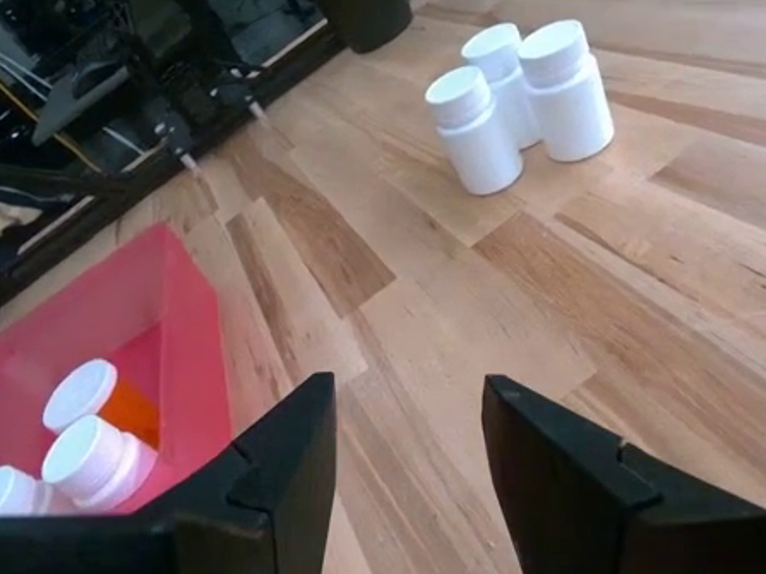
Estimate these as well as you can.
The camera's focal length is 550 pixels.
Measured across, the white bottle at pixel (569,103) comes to 3.8 centimetres.
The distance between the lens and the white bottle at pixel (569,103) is 31.0 centimetres.
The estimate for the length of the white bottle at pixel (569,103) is 7.7 centimetres.
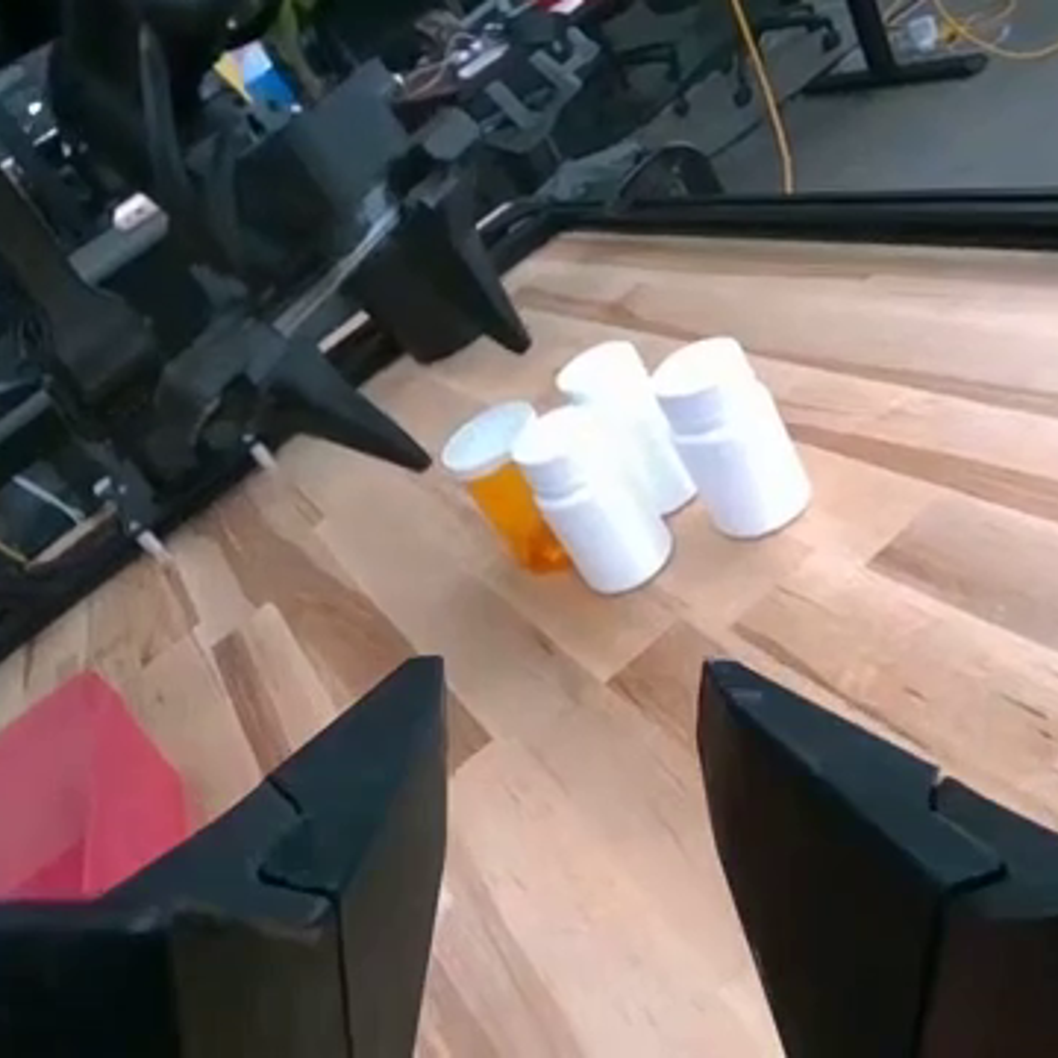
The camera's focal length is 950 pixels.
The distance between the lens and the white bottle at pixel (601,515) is 37.0 centimetres.
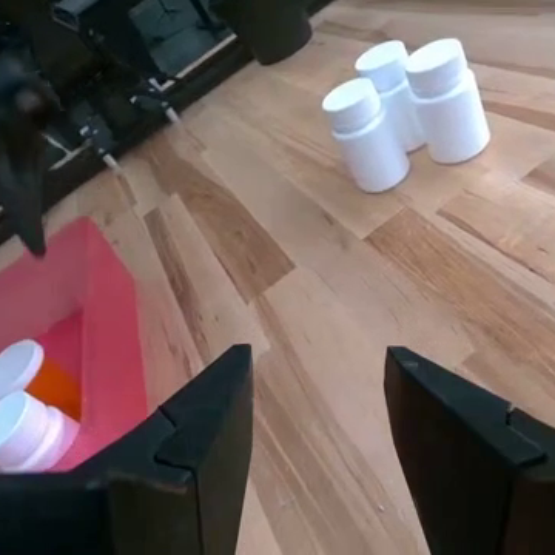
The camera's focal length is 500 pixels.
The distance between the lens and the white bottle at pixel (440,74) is 29.9 centimetres.
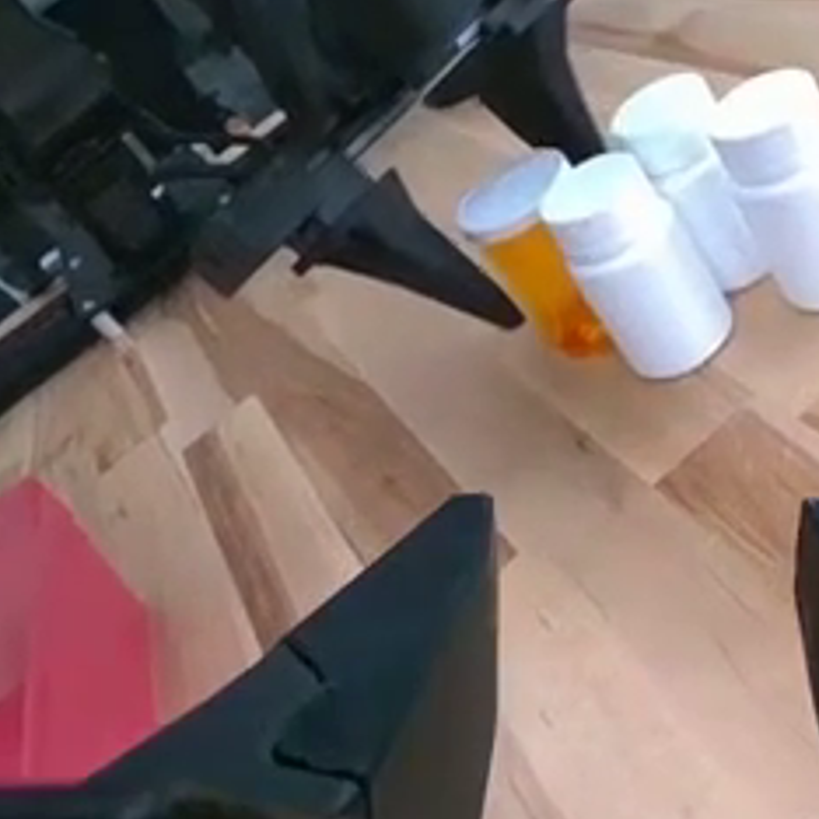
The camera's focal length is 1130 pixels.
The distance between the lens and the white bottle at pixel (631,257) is 36.1 centimetres.
